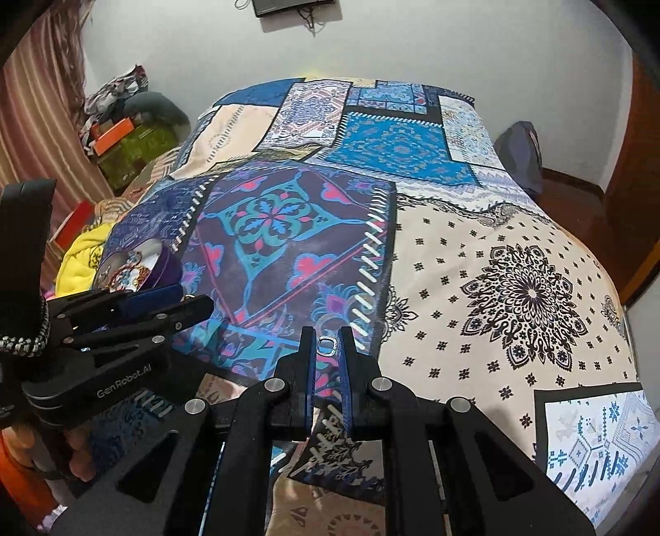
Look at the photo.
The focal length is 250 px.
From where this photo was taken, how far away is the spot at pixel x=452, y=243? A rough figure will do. 7 inches.
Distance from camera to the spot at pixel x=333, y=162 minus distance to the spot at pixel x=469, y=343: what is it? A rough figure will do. 9 inches.
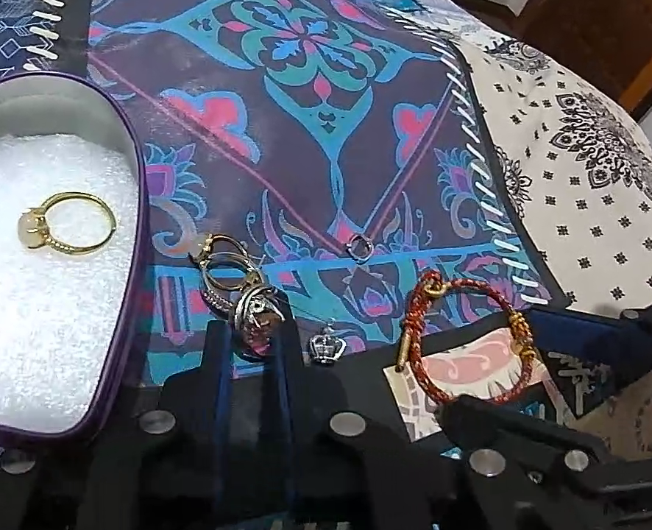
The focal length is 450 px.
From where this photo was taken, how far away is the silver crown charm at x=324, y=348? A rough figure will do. 5 inches.
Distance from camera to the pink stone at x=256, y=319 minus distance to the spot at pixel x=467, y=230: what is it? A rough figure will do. -3 inches.
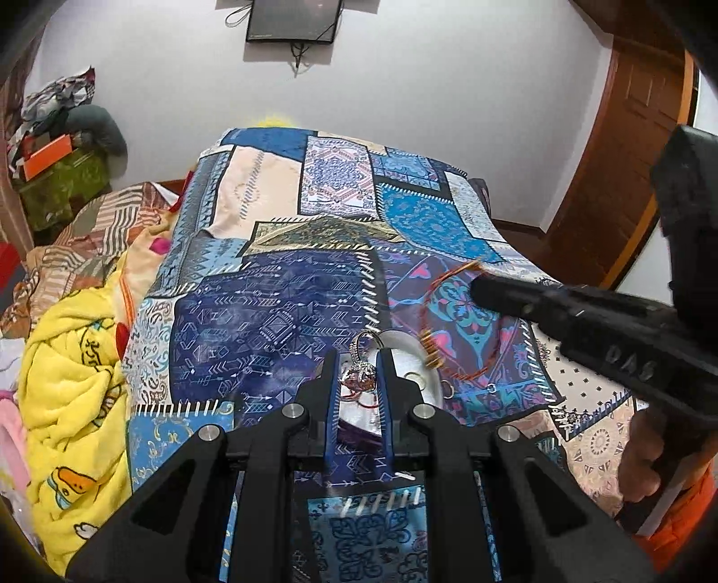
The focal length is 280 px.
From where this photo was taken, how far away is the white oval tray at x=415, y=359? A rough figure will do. 9 inches.
